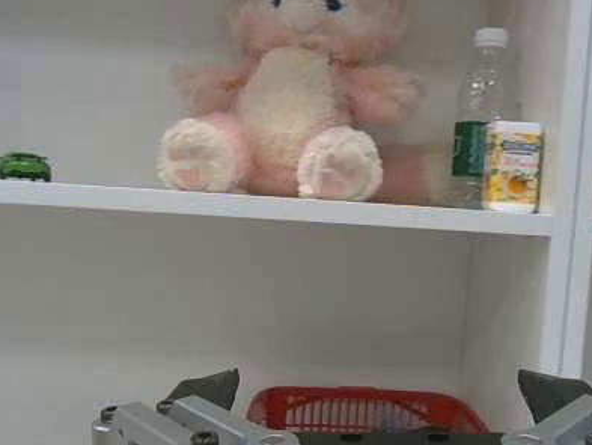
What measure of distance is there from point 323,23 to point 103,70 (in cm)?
27.8

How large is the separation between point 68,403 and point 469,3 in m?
0.69

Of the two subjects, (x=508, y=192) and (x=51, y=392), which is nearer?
(x=508, y=192)

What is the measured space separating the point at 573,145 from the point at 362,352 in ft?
1.21

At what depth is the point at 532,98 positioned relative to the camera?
0.54m

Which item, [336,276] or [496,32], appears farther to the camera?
[336,276]

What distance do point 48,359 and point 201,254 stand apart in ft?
0.74

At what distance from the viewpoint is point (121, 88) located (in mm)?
714

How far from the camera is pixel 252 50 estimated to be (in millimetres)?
624

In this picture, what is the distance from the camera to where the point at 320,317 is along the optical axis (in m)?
0.72

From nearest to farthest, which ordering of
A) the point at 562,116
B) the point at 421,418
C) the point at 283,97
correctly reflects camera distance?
1. the point at 562,116
2. the point at 283,97
3. the point at 421,418

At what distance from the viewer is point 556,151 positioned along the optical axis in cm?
47.9

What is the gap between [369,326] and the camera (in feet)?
2.37

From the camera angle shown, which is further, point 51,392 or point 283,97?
point 51,392

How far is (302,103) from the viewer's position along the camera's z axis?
0.57 metres

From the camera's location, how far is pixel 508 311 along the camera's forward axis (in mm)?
567

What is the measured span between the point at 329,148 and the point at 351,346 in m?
0.32

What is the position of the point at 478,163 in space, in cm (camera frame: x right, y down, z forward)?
(17.7, -5.7, 56.0)

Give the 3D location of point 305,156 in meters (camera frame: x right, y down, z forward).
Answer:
(0.009, -0.056, 0.503)

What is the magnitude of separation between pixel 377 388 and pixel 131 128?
43.1 cm

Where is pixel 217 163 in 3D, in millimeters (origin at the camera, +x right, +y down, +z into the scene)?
(-66, -50, 516)

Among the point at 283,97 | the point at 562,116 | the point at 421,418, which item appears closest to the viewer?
the point at 562,116

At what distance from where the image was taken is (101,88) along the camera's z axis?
28.12 inches
